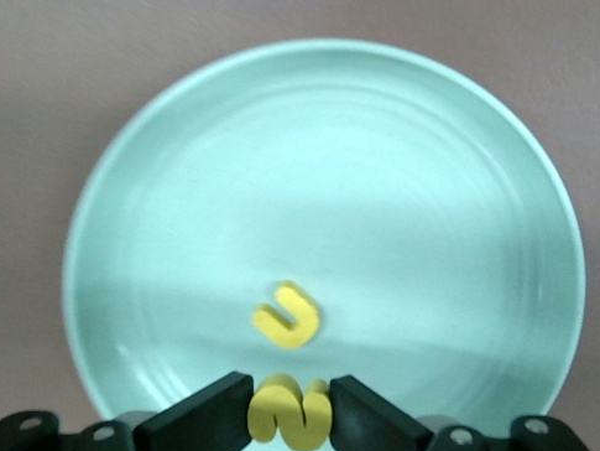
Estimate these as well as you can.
Question: Give the range difference of the point at (447, 289) relative to the point at (438, 444). Reply in plain English.
Answer: The point at (447, 289) sits deeper in the scene than the point at (438, 444), by 9.2 centimeters.

Question: which is deeper the point at (94, 100) or the point at (152, 434)
Reply in plain English.
Answer: In this photo, of the point at (94, 100) and the point at (152, 434), the more distant one is the point at (94, 100).

Question: Give me the depth of the point at (584, 181). Reply in plain English.
Answer: The point at (584, 181) sits 19.4 centimeters from the camera.

